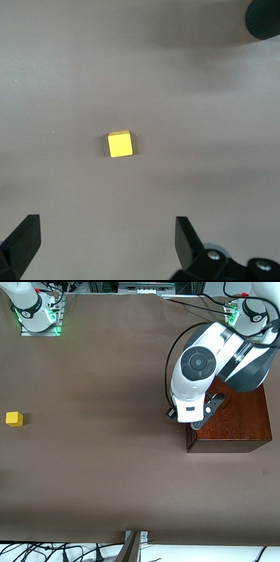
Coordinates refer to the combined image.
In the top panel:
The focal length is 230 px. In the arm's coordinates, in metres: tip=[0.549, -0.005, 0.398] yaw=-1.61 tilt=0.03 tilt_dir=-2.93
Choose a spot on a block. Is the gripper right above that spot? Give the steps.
Block: pixel (119, 143)
Where the gripper would land: (117, 142)
Offset right in the picture ~ 0.005 m
Offset up in the picture ~ -0.003 m
Picture right, in the arm's axes = (cos(yaw), sin(yaw)) = (cos(-1.61), sin(-1.61)) = (-0.039, -0.999)
Picture up, in the arm's axes = (-sin(yaw), cos(yaw)) = (0.999, -0.039)
Move = offset right * picture right + offset up * picture up = 0.005 * (-0.039, -0.999) + (-0.003) * (0.999, -0.039) = (-0.003, -0.005) m
Goal = tip + move = (0.549, -0.005) + (-0.003, -0.005) = (0.546, -0.010) m
Distance to move = sqrt((-0.003)**2 + (-0.005)**2) = 0.006 m
Lined up (within 0.02 m)? 0.006 < 0.02, so yes
